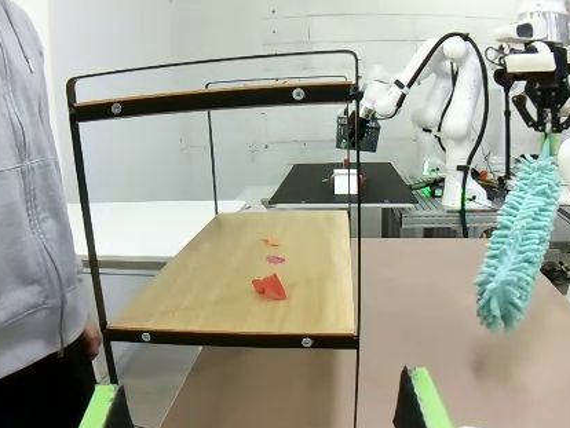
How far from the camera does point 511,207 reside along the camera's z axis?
2.116 feet

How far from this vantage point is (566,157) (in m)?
0.95

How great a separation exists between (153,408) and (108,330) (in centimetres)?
165.7

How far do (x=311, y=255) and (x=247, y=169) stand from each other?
3.14m

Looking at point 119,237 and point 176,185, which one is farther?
point 176,185

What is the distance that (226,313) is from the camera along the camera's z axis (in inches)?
15.68

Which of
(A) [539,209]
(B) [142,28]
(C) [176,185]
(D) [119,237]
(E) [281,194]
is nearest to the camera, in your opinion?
(A) [539,209]

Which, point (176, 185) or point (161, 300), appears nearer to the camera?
point (161, 300)

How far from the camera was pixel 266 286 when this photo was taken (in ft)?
1.45

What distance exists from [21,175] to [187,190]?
3.10m

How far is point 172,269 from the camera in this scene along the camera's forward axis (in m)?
0.51

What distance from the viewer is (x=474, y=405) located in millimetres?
513

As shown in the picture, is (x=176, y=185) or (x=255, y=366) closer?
(x=255, y=366)

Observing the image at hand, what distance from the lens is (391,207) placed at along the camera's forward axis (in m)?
1.97

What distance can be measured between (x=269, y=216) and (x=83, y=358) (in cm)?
37.8

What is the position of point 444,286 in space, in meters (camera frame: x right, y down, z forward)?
(0.285, 0.126, 0.854)

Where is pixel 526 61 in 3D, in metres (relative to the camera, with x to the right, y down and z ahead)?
(0.363, -0.227, 0.661)

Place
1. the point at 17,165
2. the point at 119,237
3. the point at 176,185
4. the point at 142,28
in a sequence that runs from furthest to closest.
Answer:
the point at 176,185 → the point at 142,28 → the point at 119,237 → the point at 17,165

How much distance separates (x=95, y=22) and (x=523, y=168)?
210.9cm

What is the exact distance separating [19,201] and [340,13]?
327.3cm

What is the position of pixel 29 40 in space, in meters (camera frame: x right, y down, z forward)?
(-0.374, -0.266, 0.647)

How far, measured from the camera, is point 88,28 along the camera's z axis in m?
2.09

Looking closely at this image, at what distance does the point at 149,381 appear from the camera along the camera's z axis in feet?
6.67
